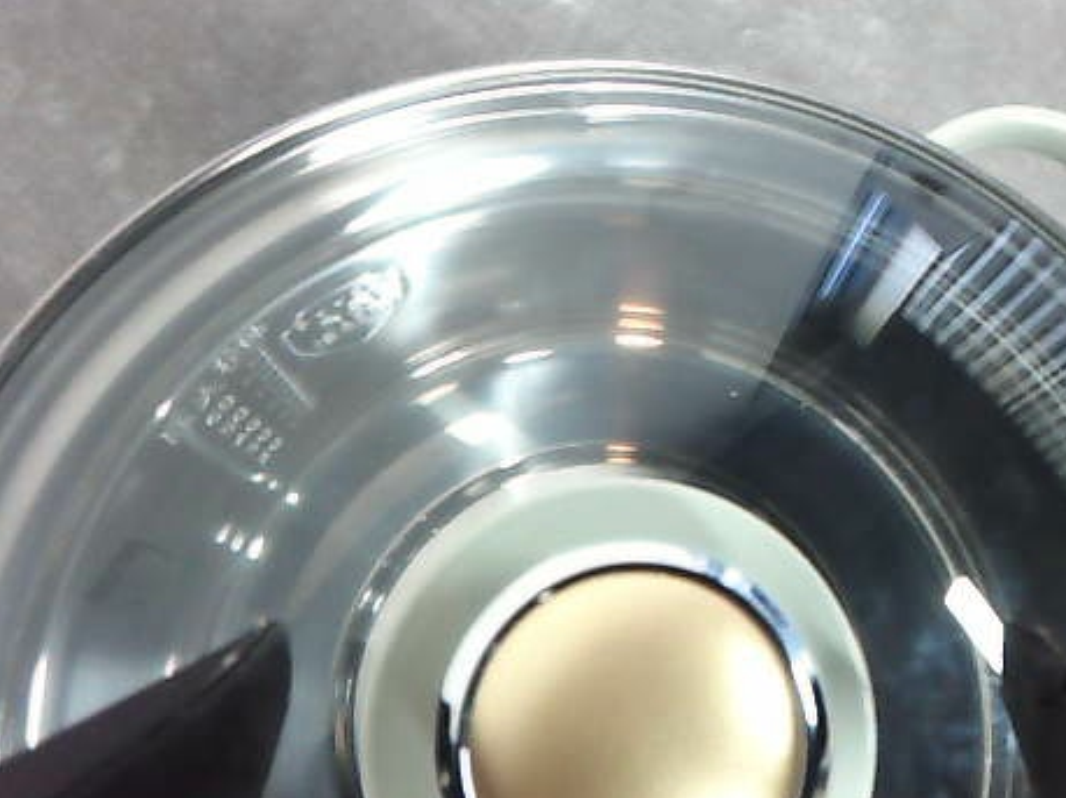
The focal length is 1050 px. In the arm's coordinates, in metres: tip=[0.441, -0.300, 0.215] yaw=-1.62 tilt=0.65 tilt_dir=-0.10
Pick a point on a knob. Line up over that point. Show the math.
Knob: pixel (631, 743)
Spot straight below the gripper: (654, 696)
Error right in the picture ≈ -0.003 m
Error up in the picture ≈ -0.005 m
Picture right, in the arm's axes = (cos(yaw), sin(yaw)) = (cos(-1.62), sin(-1.62)) = (-0.049, -0.999)
Picture up, in the arm's axes = (-sin(yaw), cos(yaw)) = (0.999, -0.049)
Move = error right * picture right + error up * picture up = -0.003 * (-0.049, -0.999) + (-0.005) * (0.999, -0.049) = (-0.005, 0.003) m
Target = tip + move = (0.441, -0.300) + (-0.005, 0.003) = (0.436, -0.297) m
Distance to move = sqrt((-0.005)^2 + 0.003^2) = 0.006 m
Lined up already (within 0.02 m)? 0.006 < 0.02, so yes
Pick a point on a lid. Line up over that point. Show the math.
Lid: pixel (587, 345)
Spot straight below the gripper: (654, 696)
Error right in the picture ≈ -0.011 m
Error up in the picture ≈ 0.075 m
Picture right, in the arm's axes = (cos(yaw), sin(yaw)) = (cos(-1.62), sin(-1.62)) = (-0.049, -0.999)
Picture up, in the arm's axes = (-sin(yaw), cos(yaw)) = (0.999, -0.049)
Move = error right * picture right + error up * picture up = -0.011 * (-0.049, -0.999) + 0.075 * (0.999, -0.049) = (0.075, 0.007) m
Target = tip + move = (0.441, -0.300) + (0.075, 0.007) = (0.516, -0.293) m
Distance to move = sqrt(0.075^2 + 0.007^2) = 0.075 m
Lined up already (within 0.02 m)? 0.075 >= 0.02, so no
